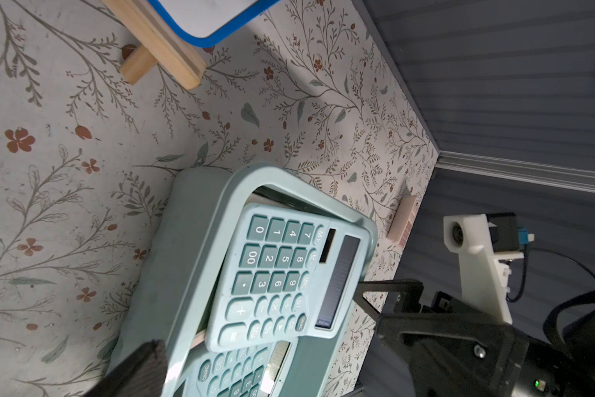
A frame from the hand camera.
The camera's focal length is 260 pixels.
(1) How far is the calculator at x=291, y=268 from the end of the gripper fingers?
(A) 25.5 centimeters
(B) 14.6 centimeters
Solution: (B)
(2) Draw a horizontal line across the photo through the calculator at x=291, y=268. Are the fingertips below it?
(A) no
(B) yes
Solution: (B)
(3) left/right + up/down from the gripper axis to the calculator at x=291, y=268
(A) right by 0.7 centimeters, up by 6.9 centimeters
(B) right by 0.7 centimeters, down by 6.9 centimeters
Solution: (B)
